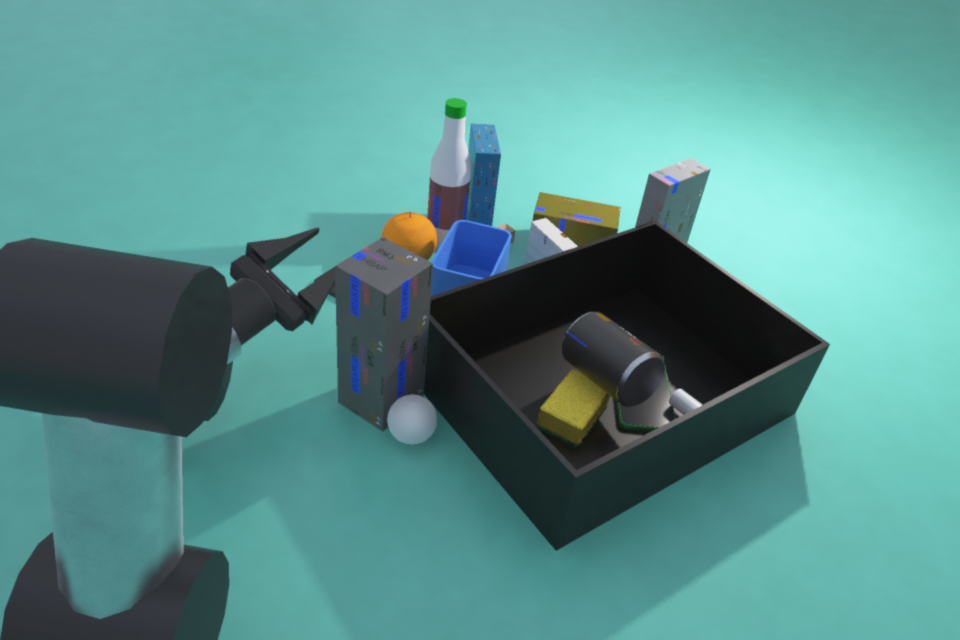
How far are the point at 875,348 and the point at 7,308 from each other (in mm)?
1098

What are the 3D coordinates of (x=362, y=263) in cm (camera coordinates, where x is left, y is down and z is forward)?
(12.4, -6.0, 84.2)

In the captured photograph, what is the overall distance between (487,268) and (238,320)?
1.426 ft

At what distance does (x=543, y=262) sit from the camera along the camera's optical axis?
102.8 centimetres

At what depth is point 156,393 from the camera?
421mm

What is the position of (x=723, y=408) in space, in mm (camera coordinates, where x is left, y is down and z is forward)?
(-267, 97, 874)

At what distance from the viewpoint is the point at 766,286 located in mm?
1244

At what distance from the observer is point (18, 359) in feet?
1.38

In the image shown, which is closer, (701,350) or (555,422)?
(555,422)

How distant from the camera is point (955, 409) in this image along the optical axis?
106.5cm

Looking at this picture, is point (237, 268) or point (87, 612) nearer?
point (87, 612)

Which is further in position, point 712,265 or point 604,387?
point 712,265

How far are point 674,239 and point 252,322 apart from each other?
1.894 ft

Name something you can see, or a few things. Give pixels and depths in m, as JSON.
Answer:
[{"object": "ball", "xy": [412, 419], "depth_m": 0.890}, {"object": "bottle", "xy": [450, 172], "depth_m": 1.144}]

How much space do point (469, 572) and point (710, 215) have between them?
84.2 centimetres

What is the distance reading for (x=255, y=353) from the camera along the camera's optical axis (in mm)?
1018

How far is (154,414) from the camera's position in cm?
42.8

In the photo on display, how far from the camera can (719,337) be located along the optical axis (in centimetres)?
109.0
